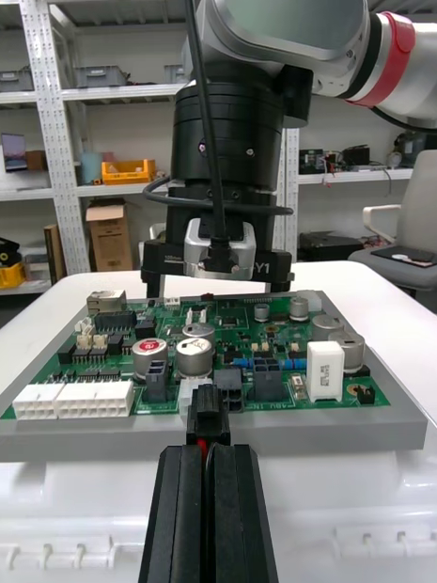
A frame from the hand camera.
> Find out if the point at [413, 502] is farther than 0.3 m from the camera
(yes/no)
No.
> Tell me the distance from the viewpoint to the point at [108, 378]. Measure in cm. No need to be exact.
20
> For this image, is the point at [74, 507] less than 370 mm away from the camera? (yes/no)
Yes.
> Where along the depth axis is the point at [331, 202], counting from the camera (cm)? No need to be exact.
285
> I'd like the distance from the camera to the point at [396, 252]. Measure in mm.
1919
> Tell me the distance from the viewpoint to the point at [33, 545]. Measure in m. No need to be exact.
0.17
